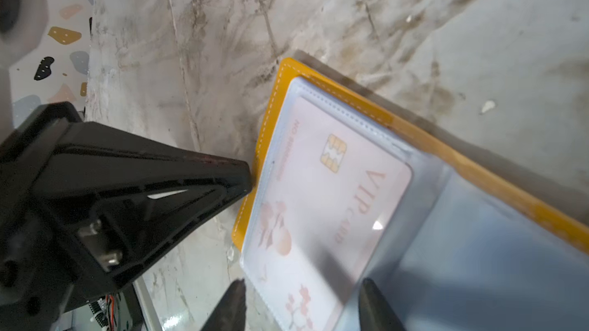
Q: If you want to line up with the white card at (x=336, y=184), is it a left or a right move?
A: The answer is right.
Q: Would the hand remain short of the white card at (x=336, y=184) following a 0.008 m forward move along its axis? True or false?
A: true
